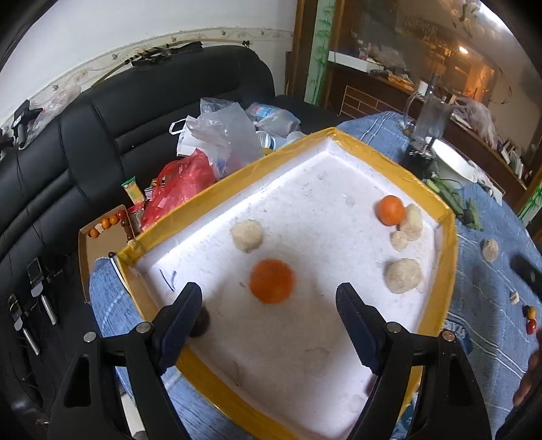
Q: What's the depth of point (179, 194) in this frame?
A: Roughly 17.5in.
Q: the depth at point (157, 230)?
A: Roughly 5.3in.
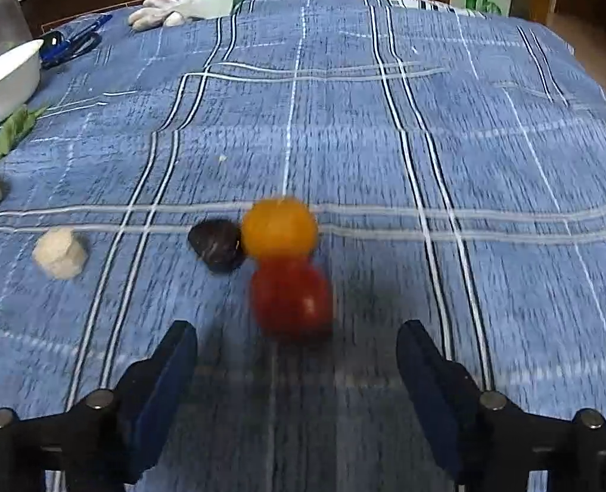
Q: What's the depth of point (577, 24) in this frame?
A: Roughly 93.8in.
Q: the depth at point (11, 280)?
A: Roughly 5.8in.
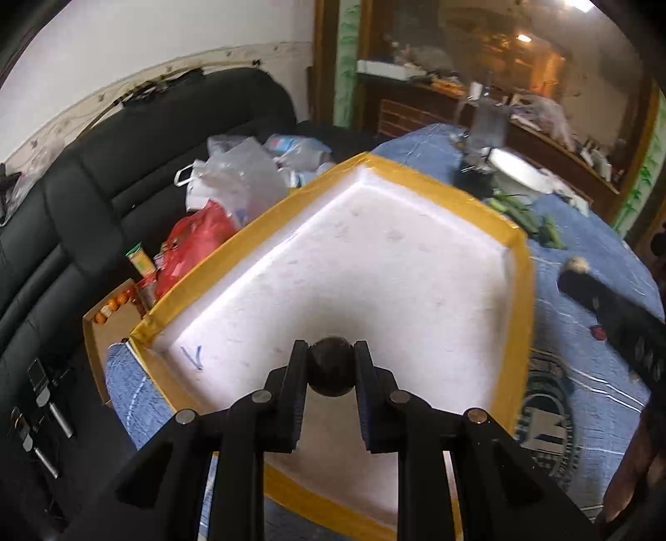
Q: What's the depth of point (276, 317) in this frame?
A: Roughly 6.9in.
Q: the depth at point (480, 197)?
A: Roughly 11.8in.
